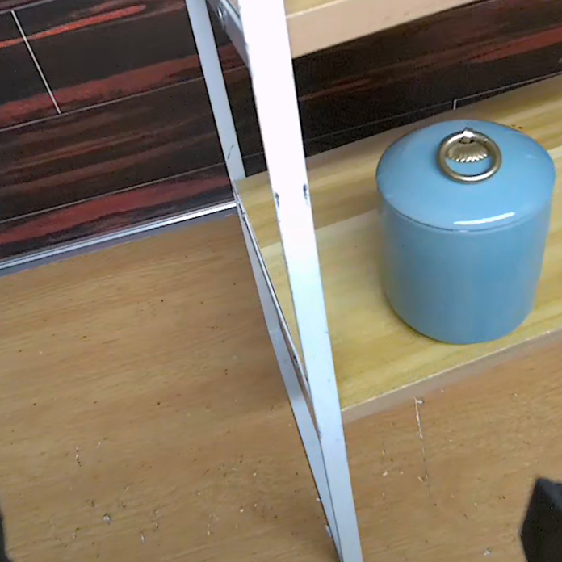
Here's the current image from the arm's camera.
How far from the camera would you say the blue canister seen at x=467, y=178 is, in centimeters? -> ~21.6 cm
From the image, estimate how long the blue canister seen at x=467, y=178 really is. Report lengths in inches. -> ~3.8 in
